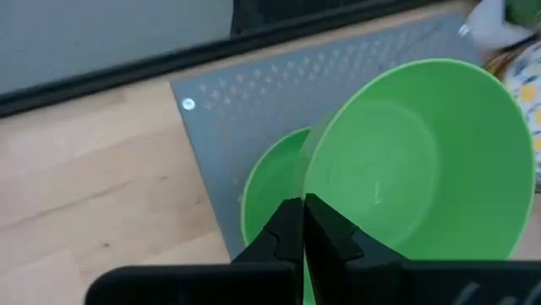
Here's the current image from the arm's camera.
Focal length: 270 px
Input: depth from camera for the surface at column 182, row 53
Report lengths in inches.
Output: Around 14 inches
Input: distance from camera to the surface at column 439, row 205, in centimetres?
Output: Around 14 centimetres
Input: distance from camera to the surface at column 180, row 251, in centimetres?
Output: Around 34 centimetres
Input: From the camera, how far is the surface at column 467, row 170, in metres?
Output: Around 0.13 metres
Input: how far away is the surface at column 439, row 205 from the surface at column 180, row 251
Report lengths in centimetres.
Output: Around 29 centimetres
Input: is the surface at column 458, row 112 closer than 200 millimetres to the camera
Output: Yes
